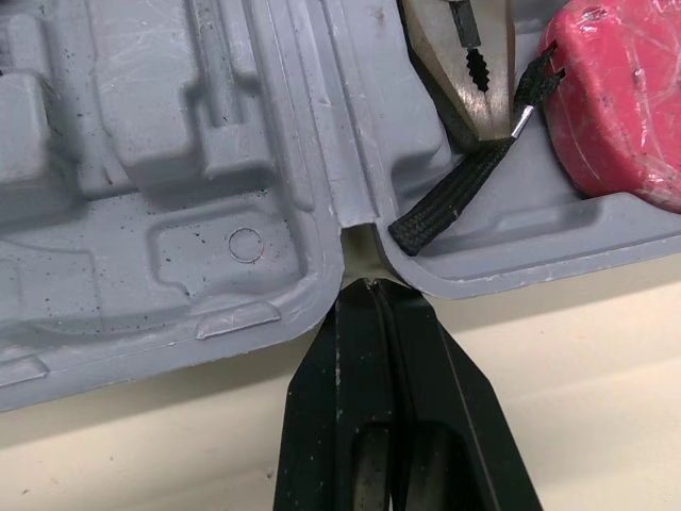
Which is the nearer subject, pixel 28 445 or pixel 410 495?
pixel 410 495

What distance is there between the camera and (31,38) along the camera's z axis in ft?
0.291

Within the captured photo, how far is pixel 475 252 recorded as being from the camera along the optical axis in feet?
0.304

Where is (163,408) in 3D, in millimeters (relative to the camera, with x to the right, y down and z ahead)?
(-44, 36, 100)

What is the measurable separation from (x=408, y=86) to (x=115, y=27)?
0.064 metres

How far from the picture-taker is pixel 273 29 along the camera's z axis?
9.0 centimetres

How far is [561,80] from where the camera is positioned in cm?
10.1

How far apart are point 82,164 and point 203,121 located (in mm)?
29

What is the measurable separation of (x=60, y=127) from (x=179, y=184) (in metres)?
0.026

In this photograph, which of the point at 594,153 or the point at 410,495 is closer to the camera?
the point at 410,495

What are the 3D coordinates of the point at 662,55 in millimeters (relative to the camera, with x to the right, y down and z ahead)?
(77, -49, 98)

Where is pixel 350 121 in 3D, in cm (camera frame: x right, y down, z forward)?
(0.2, -3.0, 9.0)

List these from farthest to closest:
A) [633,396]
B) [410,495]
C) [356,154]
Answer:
[633,396] > [356,154] > [410,495]

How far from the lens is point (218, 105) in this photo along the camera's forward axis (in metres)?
0.090

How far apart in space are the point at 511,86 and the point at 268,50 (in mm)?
57

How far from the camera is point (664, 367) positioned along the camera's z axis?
0.380ft

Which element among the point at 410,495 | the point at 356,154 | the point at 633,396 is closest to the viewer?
the point at 410,495

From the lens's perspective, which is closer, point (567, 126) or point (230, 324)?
point (230, 324)

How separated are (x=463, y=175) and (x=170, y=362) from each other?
0.073m

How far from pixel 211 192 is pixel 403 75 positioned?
0.169 feet

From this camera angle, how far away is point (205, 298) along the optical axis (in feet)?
0.296

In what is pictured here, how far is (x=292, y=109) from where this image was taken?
0.287 feet

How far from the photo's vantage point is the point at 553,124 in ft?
0.353
